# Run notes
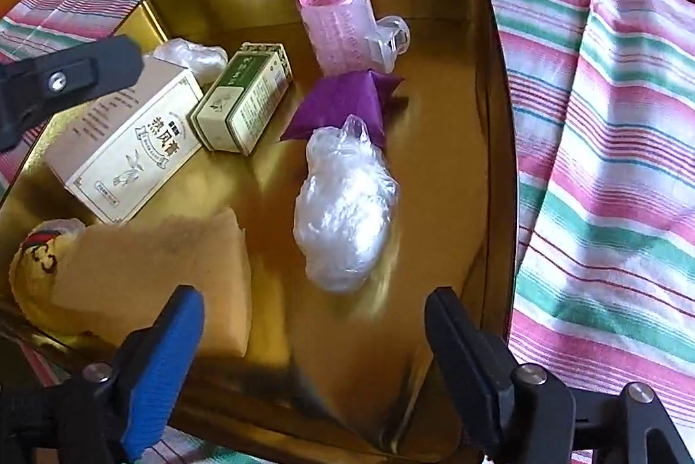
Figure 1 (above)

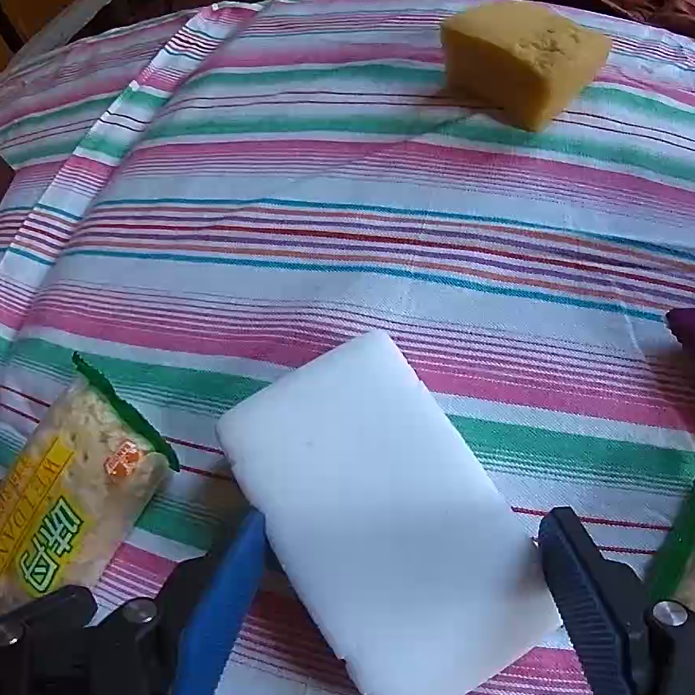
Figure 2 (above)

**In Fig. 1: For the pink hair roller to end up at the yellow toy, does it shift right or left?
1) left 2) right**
1

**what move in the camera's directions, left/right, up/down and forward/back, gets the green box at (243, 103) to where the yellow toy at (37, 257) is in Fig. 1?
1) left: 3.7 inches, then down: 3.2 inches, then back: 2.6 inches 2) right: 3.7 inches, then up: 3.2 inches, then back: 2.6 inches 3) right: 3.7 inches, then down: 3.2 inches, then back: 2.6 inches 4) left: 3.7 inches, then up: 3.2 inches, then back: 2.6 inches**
1

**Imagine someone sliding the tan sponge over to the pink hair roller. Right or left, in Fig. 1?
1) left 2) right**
2

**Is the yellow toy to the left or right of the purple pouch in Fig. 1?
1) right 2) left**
2

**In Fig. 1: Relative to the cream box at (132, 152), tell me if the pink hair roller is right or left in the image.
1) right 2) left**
1

